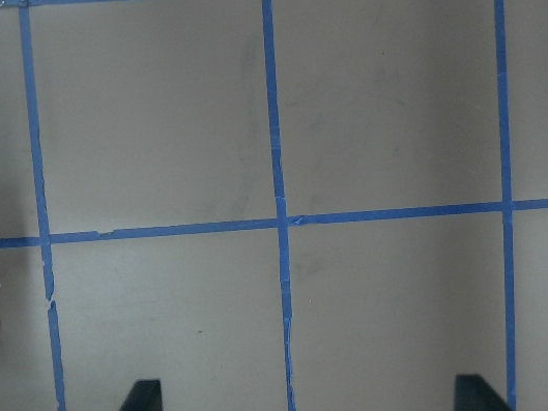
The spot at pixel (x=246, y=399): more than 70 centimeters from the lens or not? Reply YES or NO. NO
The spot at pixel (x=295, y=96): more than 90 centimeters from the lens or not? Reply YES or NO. NO
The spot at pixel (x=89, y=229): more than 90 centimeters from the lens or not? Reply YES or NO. NO
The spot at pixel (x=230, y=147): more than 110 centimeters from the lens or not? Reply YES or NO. NO
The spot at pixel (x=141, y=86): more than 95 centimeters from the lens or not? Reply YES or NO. NO
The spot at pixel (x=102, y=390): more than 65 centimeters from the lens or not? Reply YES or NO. NO
